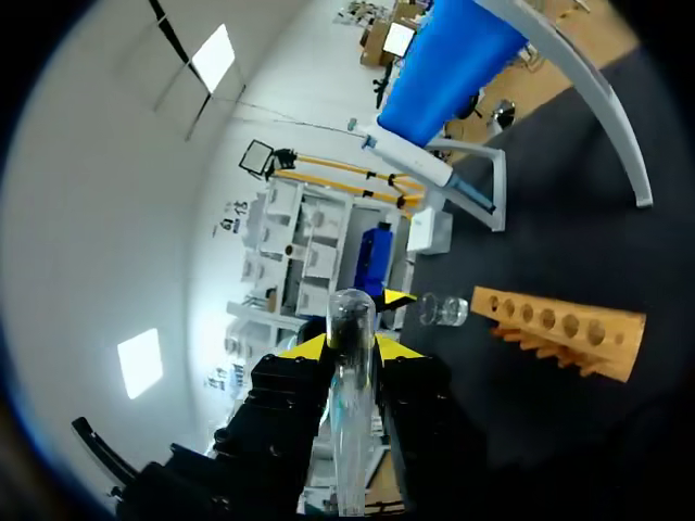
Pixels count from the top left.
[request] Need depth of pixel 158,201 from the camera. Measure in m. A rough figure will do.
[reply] 1.47 m
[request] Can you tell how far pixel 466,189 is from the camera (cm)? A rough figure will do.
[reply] 27 cm
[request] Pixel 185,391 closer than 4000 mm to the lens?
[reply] yep
